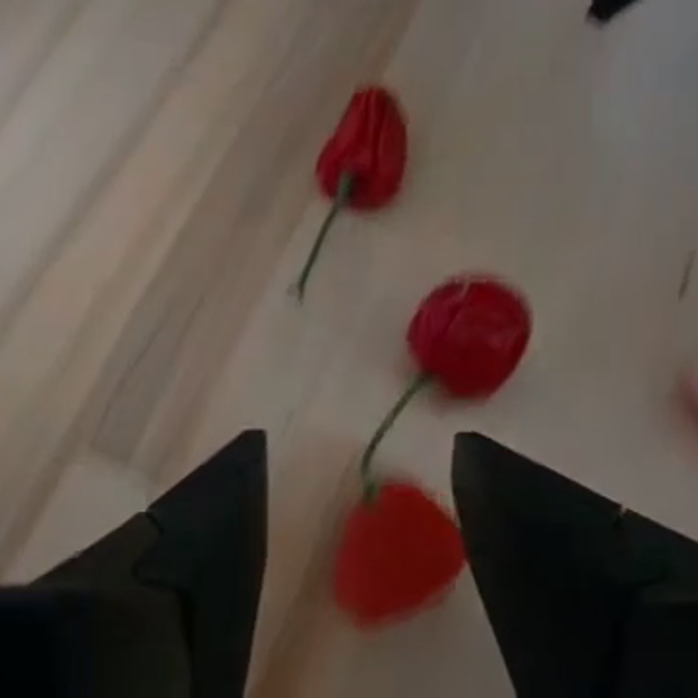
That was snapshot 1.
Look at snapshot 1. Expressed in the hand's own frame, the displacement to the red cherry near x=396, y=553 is 7 mm right, 19 mm down and 0 mm back.
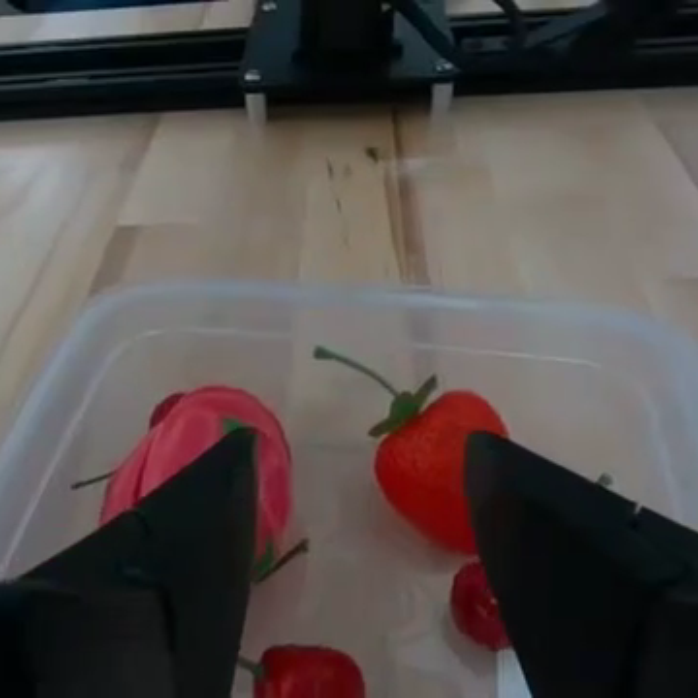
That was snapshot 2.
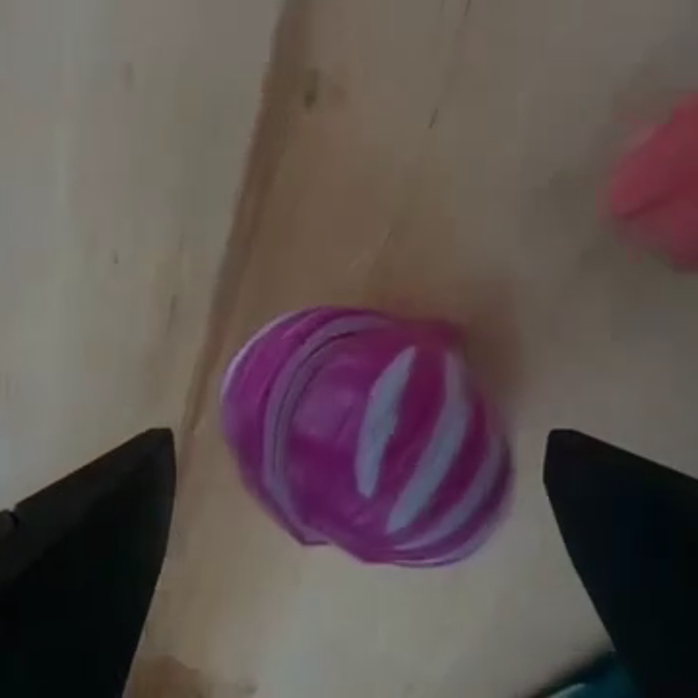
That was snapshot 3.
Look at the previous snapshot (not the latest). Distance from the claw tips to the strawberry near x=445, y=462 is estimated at 67 mm.
